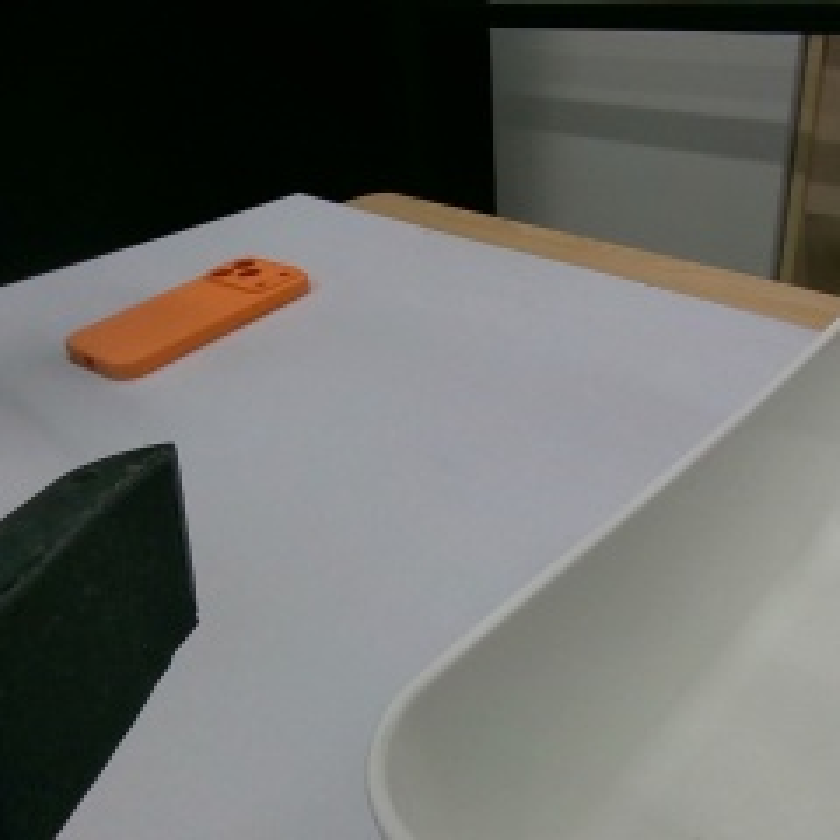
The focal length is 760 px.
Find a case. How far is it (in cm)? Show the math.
Pixel: (187, 316)
Endpoints: (81, 366), (297, 268)
Apparent span = sqrt((297 - 81)^2 + (366 - 268)^2) = 237 px
Actual span ≈ 15.6 cm
Distance from the camera = focal length * actual span / apparent span = 760 * 15.6 / 237 = 50.0 cm
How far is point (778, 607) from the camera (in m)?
0.253
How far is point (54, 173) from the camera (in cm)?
103.6
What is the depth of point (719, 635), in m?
0.229
